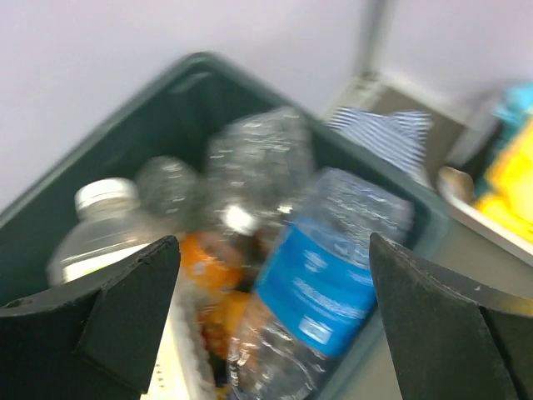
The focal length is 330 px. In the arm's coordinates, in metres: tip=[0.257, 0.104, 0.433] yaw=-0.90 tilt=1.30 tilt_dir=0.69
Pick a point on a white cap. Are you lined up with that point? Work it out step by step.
White cap: at (113, 187)
Where the gripper would land, going straight down: (279, 274)
Gap right in the image ~ -0.130 m
Gap up in the image ~ 0.068 m
Image right, in the arm's axes = (cos(yaw), sin(yaw)) = (cos(-0.90), sin(-0.90)) = (0.622, -0.783)
Image up, in the arm's axes = (-sin(yaw), cos(yaw)) = (0.783, 0.622)
Move = gap right * image right + gap up * image up = -0.130 * (0.622, -0.783) + 0.068 * (0.783, 0.622) = (-0.028, 0.144) m
Target = tip + move = (0.257, 0.104) + (-0.028, 0.144) = (0.229, 0.248) m
Distance to move = sqrt((-0.028)**2 + 0.144**2) = 0.147 m
Lined up (within 0.02 m)? 0.147 >= 0.02, so no
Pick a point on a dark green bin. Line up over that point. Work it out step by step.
Dark green bin: at (172, 118)
Where the gripper would land, going straight down: (279, 274)
Gap right in the image ~ -0.110 m
Gap up in the image ~ 0.166 m
Image right, in the arm's axes = (cos(yaw), sin(yaw)) = (cos(-0.90), sin(-0.90)) = (0.622, -0.783)
Image up, in the arm's axes = (-sin(yaw), cos(yaw)) = (0.783, 0.622)
Move = gap right * image right + gap up * image up = -0.110 * (0.622, -0.783) + 0.166 * (0.783, 0.622) = (0.062, 0.189) m
Target = tip + move = (0.257, 0.104) + (0.062, 0.189) = (0.319, 0.293) m
Distance to move = sqrt(0.062**2 + 0.189**2) = 0.199 m
Lined up to begin with (within 0.02 m)? 0.199 >= 0.02, so no
